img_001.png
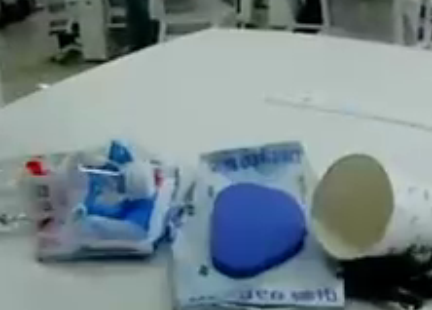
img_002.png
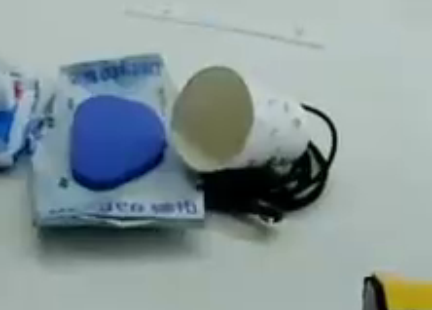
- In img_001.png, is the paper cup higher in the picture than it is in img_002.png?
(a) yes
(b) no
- b
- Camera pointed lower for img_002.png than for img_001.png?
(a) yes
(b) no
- a
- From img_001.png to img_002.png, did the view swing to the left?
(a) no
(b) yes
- a
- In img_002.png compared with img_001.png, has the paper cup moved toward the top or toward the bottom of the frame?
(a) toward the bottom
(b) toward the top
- b
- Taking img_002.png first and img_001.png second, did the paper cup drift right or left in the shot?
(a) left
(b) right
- b
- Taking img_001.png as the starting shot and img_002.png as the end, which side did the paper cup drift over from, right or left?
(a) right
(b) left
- a
